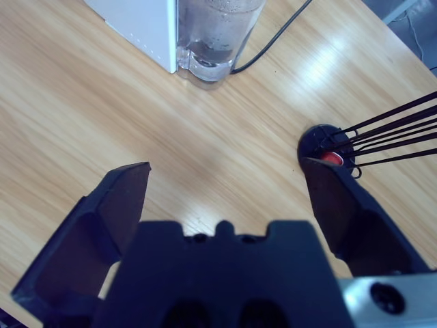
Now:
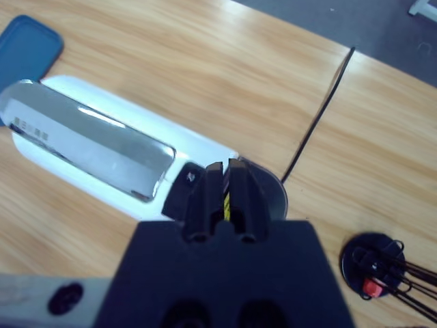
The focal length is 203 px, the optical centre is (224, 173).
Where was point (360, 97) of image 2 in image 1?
[336, 12]
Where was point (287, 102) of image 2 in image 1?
out of view
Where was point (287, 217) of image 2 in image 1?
[256, 93]
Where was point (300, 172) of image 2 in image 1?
[277, 55]
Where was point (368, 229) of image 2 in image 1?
[326, 122]
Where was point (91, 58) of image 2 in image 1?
out of view
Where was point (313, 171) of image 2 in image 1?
[287, 58]
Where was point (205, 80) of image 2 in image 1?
out of view
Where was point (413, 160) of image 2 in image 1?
[369, 77]
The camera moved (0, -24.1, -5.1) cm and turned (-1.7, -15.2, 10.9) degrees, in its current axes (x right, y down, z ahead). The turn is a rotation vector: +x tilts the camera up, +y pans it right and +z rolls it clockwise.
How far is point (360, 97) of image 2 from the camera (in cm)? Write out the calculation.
In image 1: (336, 12)
Lens distortion: small
Corrected for the turn = (336, 12) rotated by (1.7, 15.2, -10.9) degrees = (380, -59)
Disparity in y = -59 - 97 = -156 px
Pixels from centre = -59 - 173 = -232 px
Depth = (focal length * move down - pixels from centre * move ahead) / disparity = (203 * (-24.1) - (-232) * (-5.1)) / (-156) = (-4892.3 - 1183.2) / (-156) = -6075.5 / (-156) = 38.9 cm
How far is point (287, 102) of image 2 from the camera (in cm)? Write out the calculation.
In image 1: out of view, so can't triangulate
Estimated depth: about 38.7 cm
